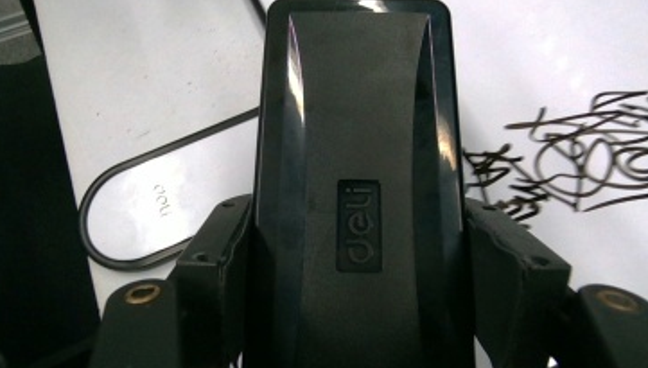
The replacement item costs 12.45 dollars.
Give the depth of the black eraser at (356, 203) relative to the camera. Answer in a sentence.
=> The range from the camera to the black eraser at (356, 203) is 7.7 cm.
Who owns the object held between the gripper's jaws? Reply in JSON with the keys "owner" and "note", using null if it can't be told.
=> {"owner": null, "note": "The photo does not show who owns it."}
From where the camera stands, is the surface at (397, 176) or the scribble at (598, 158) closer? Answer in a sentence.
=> Looking at the surface at (397, 176) and the scribble at (598, 158), the camera sits closer to the surface at (397, 176).
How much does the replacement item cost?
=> The replacement item costs 12.45 dollars.
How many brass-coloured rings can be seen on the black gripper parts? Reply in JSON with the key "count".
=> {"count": 2}
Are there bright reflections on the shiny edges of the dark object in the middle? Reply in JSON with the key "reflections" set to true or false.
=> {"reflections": true}
